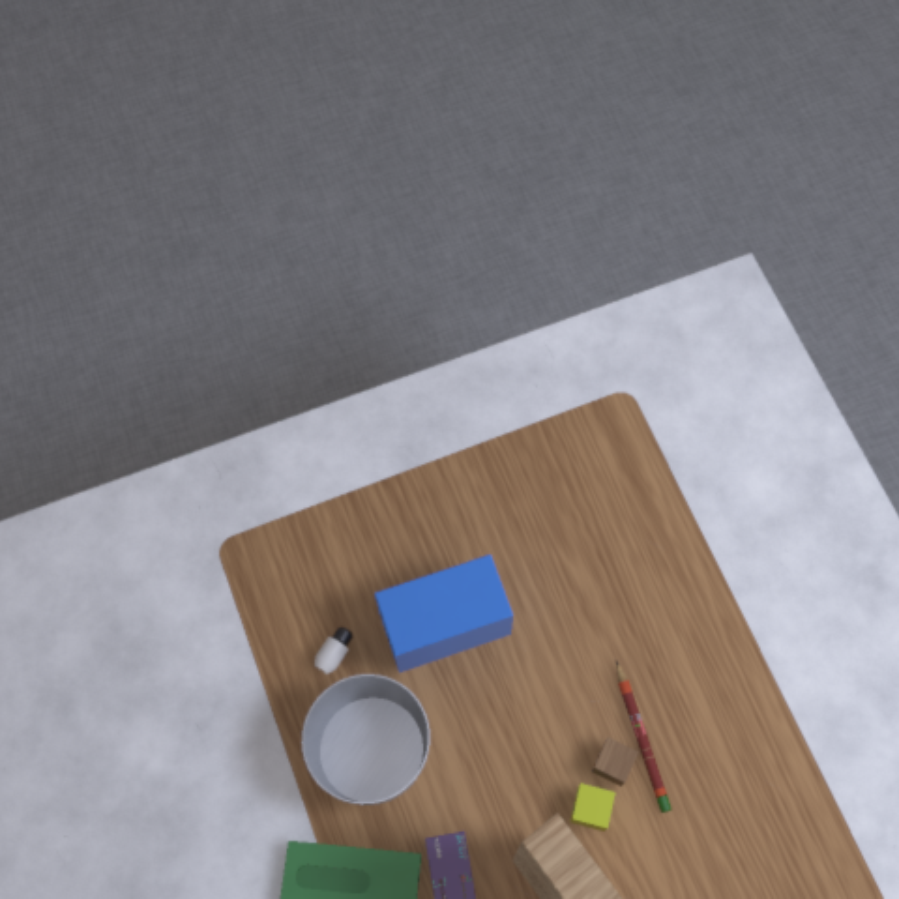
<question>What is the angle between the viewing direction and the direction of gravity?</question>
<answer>22 deg</answer>
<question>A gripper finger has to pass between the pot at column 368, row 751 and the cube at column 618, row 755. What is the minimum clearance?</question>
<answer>0.14 metres</answer>
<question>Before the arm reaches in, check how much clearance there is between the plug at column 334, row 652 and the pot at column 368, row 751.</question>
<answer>0.03 metres</answer>
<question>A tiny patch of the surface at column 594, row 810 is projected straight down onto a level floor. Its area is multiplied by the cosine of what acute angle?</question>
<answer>0 deg</answer>
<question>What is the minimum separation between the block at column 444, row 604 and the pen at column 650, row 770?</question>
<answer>0.09 metres</answer>
